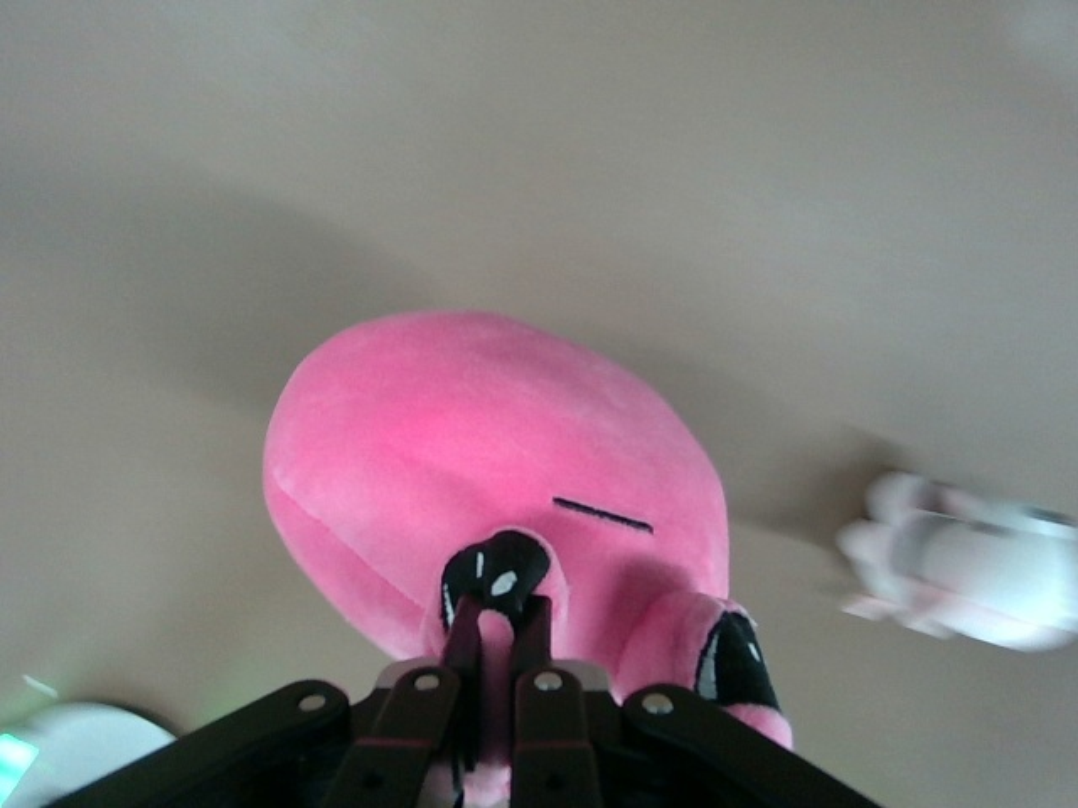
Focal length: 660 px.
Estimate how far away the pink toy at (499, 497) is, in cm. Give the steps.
Physical span ≈ 15.8 cm
Edge pixels: (267, 445), (727, 549)
Apparent span = √((727 − 267)² + (549 − 445)²) = 472 px
Depth = focal length × physical span ÷ apparent span = 660 × 15.8 ÷ 472 = 22.1 cm
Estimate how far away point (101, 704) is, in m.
0.616
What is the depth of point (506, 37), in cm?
44.8
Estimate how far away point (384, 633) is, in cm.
20.0
